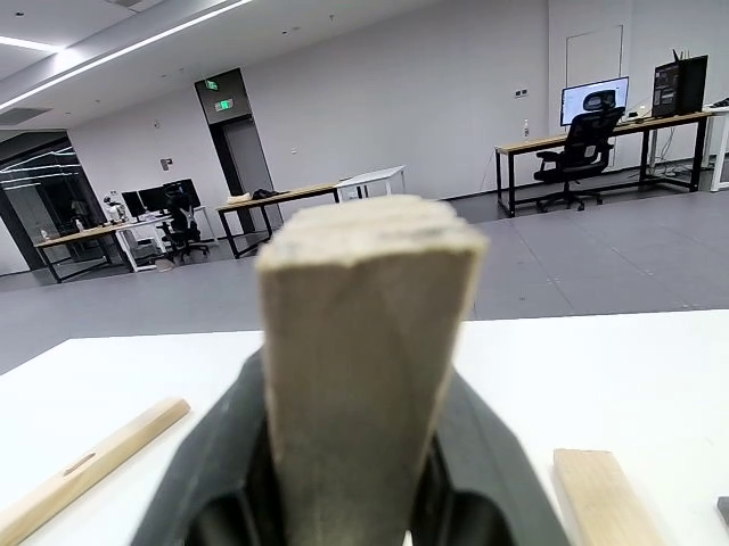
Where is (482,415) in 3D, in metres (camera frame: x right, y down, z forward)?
(0.022, 0.022, 0.064)

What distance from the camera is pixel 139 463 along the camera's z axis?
33.0cm

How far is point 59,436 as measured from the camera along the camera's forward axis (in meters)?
0.403

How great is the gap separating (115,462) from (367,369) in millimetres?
396

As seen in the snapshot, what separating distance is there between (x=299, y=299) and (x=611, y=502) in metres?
0.242

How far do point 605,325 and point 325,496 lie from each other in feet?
1.315

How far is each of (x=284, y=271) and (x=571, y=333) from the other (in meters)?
0.395

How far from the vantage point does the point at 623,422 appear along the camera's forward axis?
0.260 metres

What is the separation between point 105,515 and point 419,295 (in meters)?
0.371

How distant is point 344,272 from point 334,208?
1.05 inches

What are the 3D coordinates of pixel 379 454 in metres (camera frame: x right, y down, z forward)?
(0.003, 0.027, 0.059)

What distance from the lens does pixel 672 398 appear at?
0.885 ft

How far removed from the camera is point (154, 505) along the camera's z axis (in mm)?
55

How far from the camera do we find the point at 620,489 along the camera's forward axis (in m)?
0.202

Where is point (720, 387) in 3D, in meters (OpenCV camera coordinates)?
(0.281, 0.072, 0.267)

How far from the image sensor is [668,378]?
0.947 feet

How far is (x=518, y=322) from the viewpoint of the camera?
15.67 inches

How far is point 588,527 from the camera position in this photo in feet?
0.610
